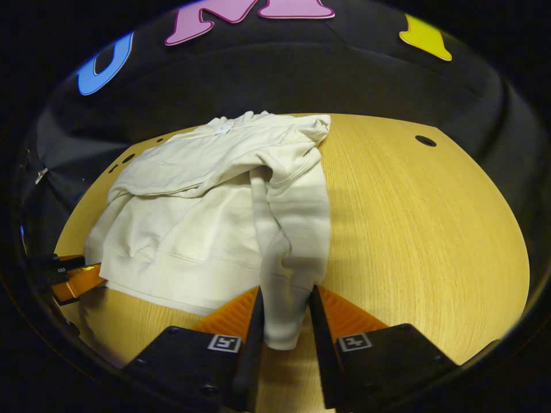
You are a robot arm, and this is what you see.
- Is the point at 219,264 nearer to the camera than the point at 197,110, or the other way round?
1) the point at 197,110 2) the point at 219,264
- 2)
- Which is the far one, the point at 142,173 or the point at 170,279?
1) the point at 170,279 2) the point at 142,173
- 2)
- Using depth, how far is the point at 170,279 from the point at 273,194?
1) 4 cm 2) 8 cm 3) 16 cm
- 3)
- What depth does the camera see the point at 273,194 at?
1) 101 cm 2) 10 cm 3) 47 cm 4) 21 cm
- 4)
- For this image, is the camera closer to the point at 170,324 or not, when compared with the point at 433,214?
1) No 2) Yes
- 2)
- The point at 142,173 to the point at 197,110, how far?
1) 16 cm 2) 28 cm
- 2)
